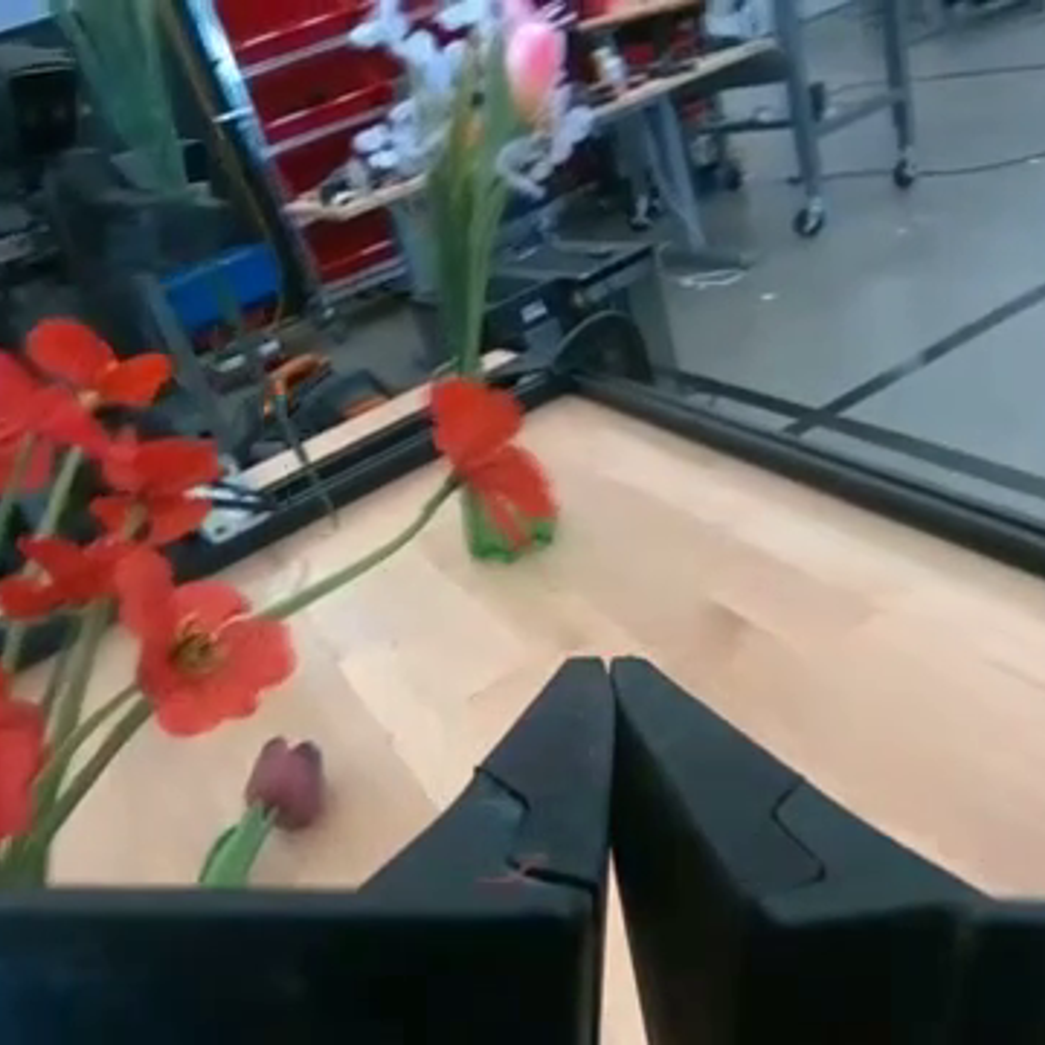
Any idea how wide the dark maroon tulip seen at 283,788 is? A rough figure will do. Side to side, the width of the dark maroon tulip seen at 283,788 is about 4 centimeters.
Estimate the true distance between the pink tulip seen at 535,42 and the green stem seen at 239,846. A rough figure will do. The segment joining the pink tulip seen at 535,42 and the green stem seen at 239,846 has a length of 43 centimeters.
